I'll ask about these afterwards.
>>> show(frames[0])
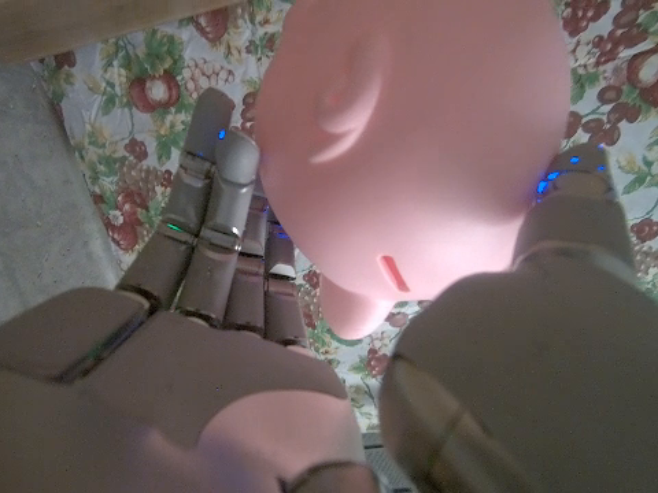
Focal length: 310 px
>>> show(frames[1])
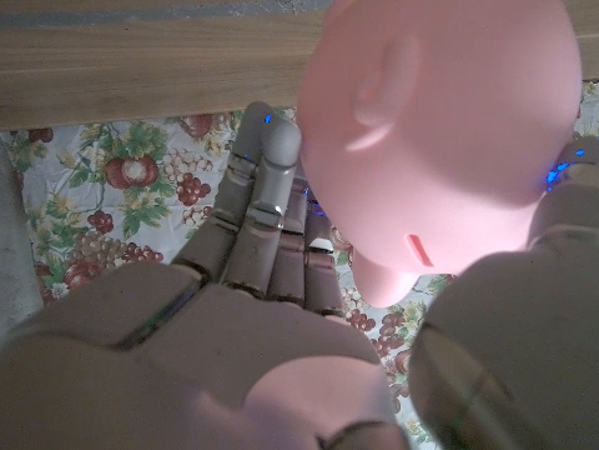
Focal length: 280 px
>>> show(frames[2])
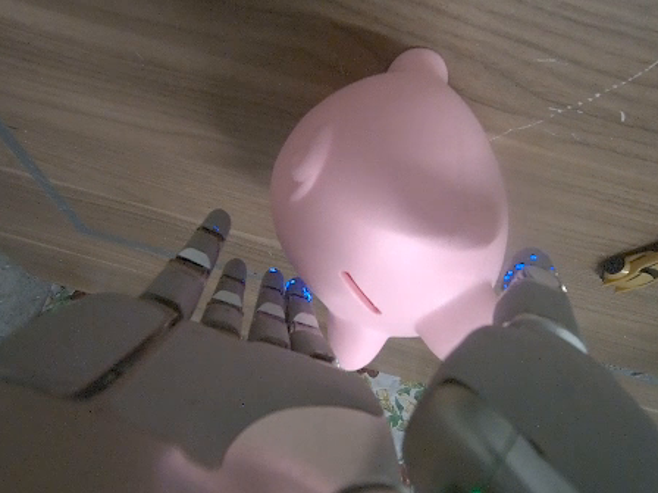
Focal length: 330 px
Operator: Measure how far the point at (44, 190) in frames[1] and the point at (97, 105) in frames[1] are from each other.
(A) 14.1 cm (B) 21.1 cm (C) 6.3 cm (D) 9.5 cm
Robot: (B)
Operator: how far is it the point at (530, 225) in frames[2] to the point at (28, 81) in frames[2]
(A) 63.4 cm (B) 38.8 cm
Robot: (B)
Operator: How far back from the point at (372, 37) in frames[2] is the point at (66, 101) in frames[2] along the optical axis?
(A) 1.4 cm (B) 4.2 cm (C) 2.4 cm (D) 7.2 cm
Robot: (D)
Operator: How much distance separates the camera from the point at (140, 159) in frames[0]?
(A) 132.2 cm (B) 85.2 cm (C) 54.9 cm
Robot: (C)
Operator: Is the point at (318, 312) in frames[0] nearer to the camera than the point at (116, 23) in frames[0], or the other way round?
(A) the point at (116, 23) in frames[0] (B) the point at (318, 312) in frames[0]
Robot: (A)
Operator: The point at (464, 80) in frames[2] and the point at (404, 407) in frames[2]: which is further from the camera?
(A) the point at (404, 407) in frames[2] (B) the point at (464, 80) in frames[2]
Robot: (A)
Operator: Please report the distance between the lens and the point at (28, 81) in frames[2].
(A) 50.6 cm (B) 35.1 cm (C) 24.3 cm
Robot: (C)
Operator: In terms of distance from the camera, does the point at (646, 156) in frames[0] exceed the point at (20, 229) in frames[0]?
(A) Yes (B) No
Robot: (A)
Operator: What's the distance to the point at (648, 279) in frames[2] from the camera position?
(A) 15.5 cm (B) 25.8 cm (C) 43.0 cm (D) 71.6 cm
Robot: (B)
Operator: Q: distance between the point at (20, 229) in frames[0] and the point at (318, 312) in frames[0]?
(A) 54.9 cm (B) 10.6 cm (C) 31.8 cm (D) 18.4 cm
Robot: (A)
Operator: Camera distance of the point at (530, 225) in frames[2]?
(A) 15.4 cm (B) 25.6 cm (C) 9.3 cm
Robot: (B)
